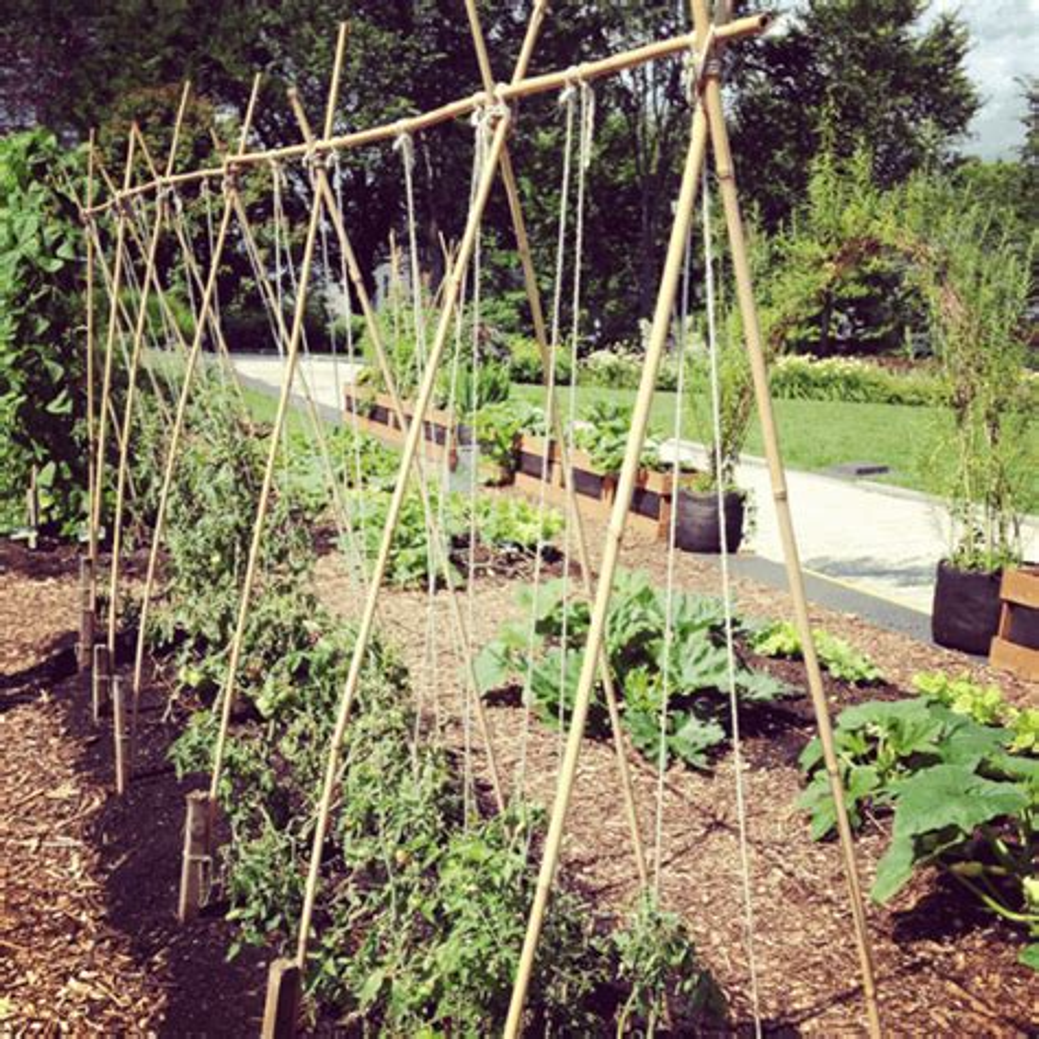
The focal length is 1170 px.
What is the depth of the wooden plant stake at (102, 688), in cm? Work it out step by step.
Endpoints: (100, 643), (99, 721)
Real size ≈ 28.2 cm
Apparent size = √((100 − 99)² + (721 − 643)²) = 78 px
Distance from the camera = focal length × real size / apparent size = 1170 × 28.2 / 78 = 423.0 cm
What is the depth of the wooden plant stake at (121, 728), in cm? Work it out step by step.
Endpoints: (118, 675), (122, 794)
Real size ≈ 37.7 cm
Apparent size = √((122 − 118)² + (794 − 675)²) = 119 px
Distance from the camera = focal length × real size / apparent size = 1170 × 37.7 / 119 = 370.7 cm
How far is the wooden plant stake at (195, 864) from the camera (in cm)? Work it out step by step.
Endpoints: (202, 790), (192, 918)
Real size ≈ 32.9 cm
Apparent size = √((202 − 192)² + (918 − 790)²) = 128 px
Distance from the camera = focal length × real size / apparent size = 1170 × 32.9 / 128 = 300.7 cm
